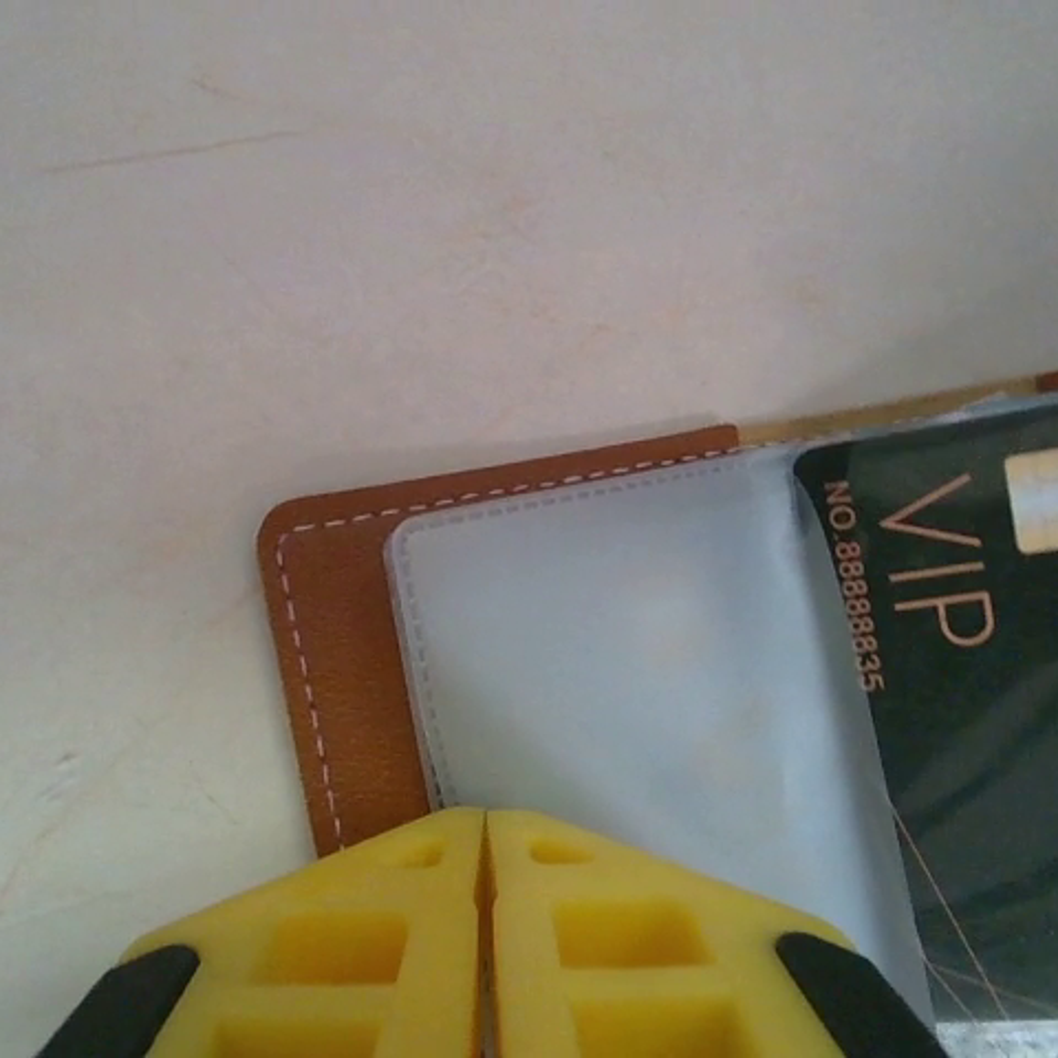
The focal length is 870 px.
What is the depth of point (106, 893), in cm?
9.0
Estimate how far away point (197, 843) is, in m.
0.09
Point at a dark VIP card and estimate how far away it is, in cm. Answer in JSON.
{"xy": [1003, 545], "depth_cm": 9.4}
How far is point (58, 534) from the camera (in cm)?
8.9
